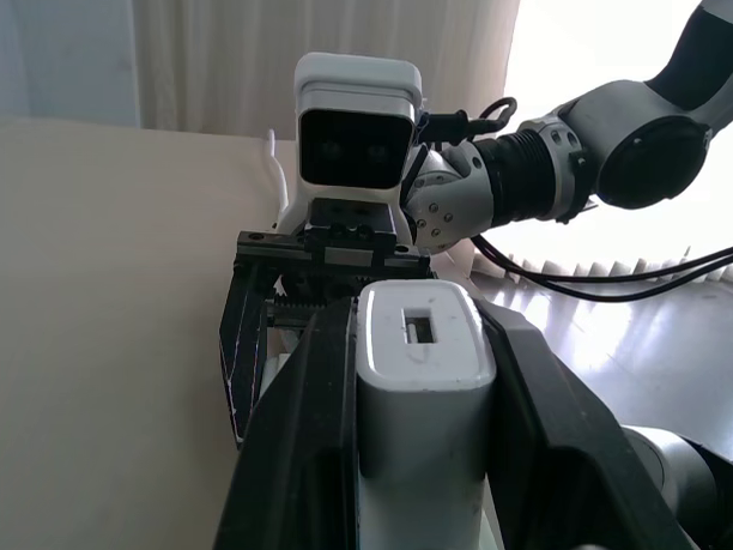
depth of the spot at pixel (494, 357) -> 0.075 m.
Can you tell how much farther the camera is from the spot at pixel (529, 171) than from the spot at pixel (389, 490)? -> 0.205 m.
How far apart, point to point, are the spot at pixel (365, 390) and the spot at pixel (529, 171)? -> 0.246 m.
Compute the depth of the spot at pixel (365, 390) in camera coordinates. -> 0.070 m.
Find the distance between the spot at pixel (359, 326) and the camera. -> 0.082 m.
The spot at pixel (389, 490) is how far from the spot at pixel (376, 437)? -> 0.012 m.
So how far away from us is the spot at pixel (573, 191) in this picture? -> 0.287 m.
